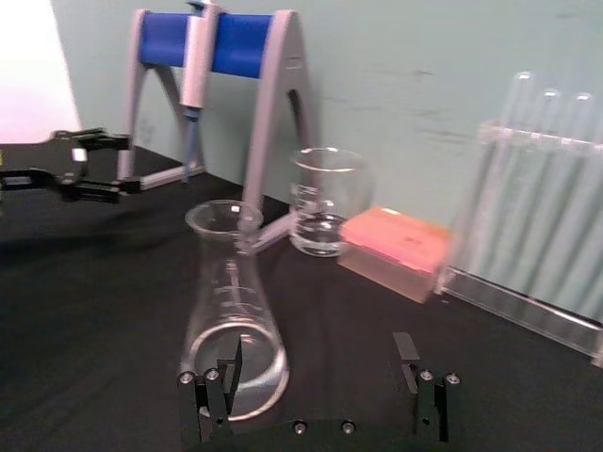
Question: What's the straight distance from the spot at pixel x=278, y=202 over to the spot at pixel x=588, y=259? In centimetres, please. Format: JSON
Answer: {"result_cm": 41.0}

Question: is the camera less than 40cm away from the spot at pixel x=123, y=14
Format: JSON
Answer: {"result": false}

Question: Say how far the spot at pixel x=111, y=362 is from the spot at pixel x=123, y=14. In centimetres, please. Format: JSON
Answer: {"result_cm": 69.8}

Question: am i right that the spot at pixel x=65, y=350 is further from camera than the spot at pixel x=321, y=225
Format: JSON
Answer: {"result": false}

Question: Is the spot at pixel x=111, y=362 farther from the camera than the spot at pixel x=588, y=259? Format: JSON
Answer: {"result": false}

Question: what depth is the spot at pixel x=76, y=256 at
In centimetres, please. Format: JSON
Answer: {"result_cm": 44.1}

Question: How far apart, point to point, are the spot at pixel x=65, y=350 and the spot at pixel x=321, y=225? In centimetres, please. Format: JSON
Answer: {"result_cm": 28.6}

Question: Tell me the distance between the camera and the spot at pixel x=278, y=202. In centimetres, please. Format: JSON
Answer: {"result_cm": 61.0}

